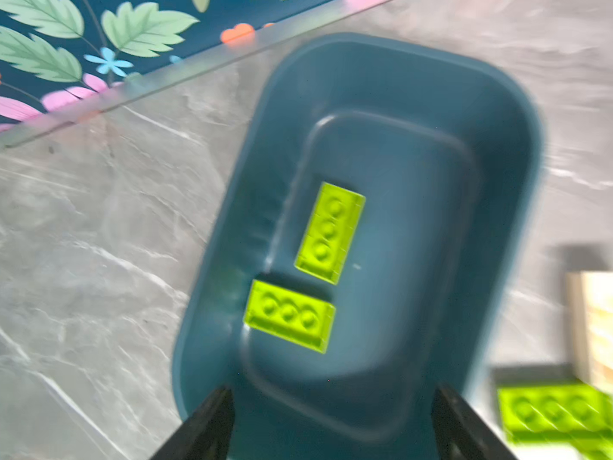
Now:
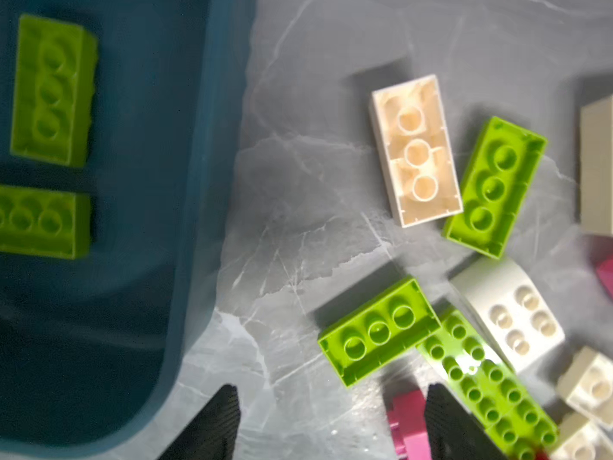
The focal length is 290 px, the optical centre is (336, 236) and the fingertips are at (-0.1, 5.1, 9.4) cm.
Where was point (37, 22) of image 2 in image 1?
[332, 189]
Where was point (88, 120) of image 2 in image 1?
[346, 254]
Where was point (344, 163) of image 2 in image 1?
[538, 315]
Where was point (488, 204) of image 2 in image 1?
out of view
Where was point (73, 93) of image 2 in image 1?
[343, 236]
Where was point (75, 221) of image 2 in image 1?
[324, 323]
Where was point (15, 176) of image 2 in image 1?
[290, 282]
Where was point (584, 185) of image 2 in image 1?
out of view
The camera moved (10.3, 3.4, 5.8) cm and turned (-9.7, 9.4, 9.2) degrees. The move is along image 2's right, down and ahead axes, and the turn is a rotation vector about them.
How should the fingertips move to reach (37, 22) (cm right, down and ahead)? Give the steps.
In image 1: (332, 189)
Lens distortion: small
With the camera's turn undone = (332, 189) rotated by (9.7, -9.4, -9.2) degrees = (271, 141)
Disparity in x = 271 - 37 = 234 px
Pixels from centre = 271 - 336 = -65 px
Depth = (focal length × move right - pixels from centre × move ahead) / disparity = (290 × 10.3 - (-65) × 5.8) / 234 = (2987 - (-377)) / 234 = 3364 / 234 = 14.4 cm
Right of the camera ≈ -14.9 cm
Down from the camera ≈ -10.0 cm
Offset = (right, down, depth) - fingertips = (-14.9, -10.0, 14.4) - (-0.1, 5.1, 9.4) = (-14.8, -15.1, 5.0) cm
Is that point where the fingertips would close? no
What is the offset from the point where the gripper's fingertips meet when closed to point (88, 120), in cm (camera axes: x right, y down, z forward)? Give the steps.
In image 1: (346, 254)
Lens distortion: small
With the camera's turn undone = (346, 254) rotated by (9.7, -9.4, -9.2) degrees = (297, 207)
Disparity in x = 297 - 88 = 209 px
Pixels from centre = 297 - 336 = -39 px
Depth = (focal length × move right - pixels from centre × move ahead) / disparity = (290 × 10.3 - (-39) × 5.8) / 209 = (2987 - (-226.2)) / 209 = 3213.2 / 209 = 15.4 cm
Right of the camera ≈ -13.2 cm
Down from the camera ≈ -5.8 cm
Offset = (right, down, depth) - fingertips = (-13.2, -5.8, 15.4) - (-0.1, 5.1, 9.4) = (-13.1, -10.9, 6.0) cm
Is that point where the fingertips would close? no
